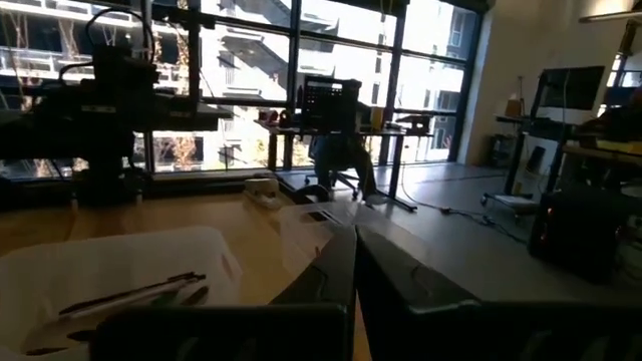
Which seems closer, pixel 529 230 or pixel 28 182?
pixel 28 182

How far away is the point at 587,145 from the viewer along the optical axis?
8.716 ft

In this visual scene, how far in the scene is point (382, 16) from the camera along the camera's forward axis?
4.355m

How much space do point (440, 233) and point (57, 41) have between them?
3.744 metres

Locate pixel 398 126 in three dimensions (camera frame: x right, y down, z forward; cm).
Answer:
(74.8, -57.4, 335.4)

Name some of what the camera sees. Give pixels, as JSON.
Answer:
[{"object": "window wall", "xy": [251, 90]}]

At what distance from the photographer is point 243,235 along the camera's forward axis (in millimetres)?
562

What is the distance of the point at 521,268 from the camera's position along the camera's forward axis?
7.667 feet

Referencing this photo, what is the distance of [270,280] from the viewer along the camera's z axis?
439 millimetres

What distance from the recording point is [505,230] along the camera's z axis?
301.1 centimetres

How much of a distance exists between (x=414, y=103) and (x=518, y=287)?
3.459m

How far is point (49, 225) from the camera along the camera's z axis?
0.529 meters

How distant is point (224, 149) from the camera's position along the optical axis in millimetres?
3579

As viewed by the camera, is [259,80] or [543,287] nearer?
[543,287]

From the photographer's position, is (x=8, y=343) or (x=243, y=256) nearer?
(x=8, y=343)

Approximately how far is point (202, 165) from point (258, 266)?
10.847 feet

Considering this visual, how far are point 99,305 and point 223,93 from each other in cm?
356.6

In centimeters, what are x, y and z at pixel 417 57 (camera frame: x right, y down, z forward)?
(135.5, -184.8, 479.4)
